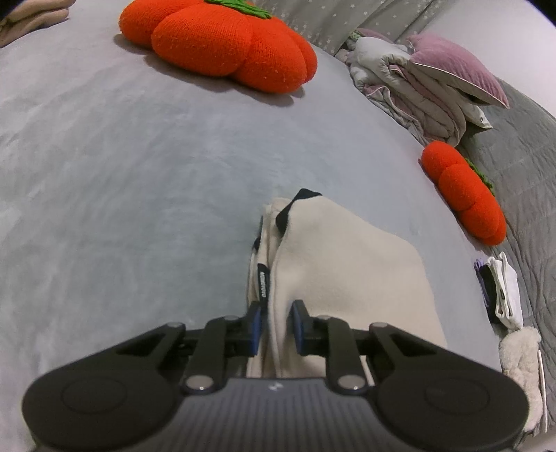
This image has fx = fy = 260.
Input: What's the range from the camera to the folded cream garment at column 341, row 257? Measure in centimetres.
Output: 17.1cm
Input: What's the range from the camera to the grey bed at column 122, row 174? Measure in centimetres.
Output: 17.1cm
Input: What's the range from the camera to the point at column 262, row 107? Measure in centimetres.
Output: 33.6cm
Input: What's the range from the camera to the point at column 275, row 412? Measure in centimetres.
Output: 5.1cm
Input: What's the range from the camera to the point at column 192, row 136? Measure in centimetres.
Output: 23.2cm
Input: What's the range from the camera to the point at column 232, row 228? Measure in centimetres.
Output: 20.2cm
